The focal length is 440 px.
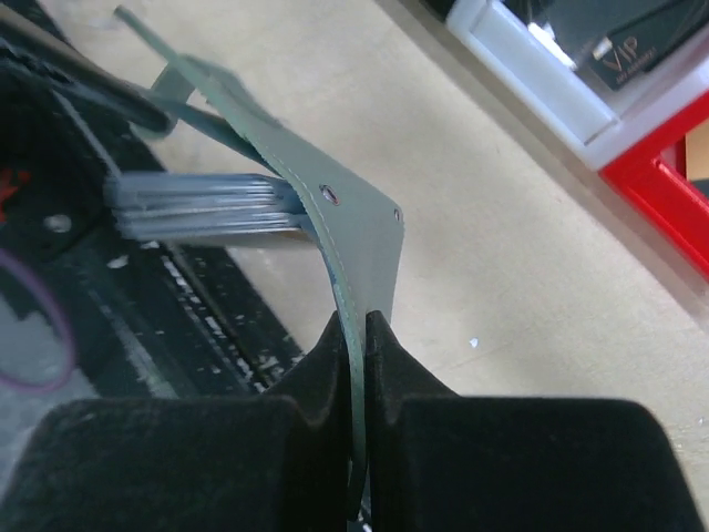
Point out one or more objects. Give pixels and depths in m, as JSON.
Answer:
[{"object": "card holder", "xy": [355, 237], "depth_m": 0.118}]

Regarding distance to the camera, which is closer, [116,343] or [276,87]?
[276,87]

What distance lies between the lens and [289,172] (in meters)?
0.109

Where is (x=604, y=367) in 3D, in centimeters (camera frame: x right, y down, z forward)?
(15.3, 6.0, 27.3)

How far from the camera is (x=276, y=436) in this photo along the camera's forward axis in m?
0.033

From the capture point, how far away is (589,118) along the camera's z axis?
0.228 m

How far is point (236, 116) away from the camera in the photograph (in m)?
0.123

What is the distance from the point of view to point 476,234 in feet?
0.920

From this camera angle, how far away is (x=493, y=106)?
27.4 centimetres

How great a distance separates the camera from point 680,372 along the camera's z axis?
0.872ft

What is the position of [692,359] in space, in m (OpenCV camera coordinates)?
(0.204, 0.054, 0.264)

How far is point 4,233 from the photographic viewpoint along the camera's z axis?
326 mm

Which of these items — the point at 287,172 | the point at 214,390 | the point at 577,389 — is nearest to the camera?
the point at 287,172

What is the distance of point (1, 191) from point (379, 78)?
0.953 feet

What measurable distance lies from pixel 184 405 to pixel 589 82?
0.932 ft

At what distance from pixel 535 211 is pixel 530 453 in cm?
26.6

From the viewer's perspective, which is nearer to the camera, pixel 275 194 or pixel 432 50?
pixel 275 194

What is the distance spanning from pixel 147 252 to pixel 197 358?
8.6 centimetres
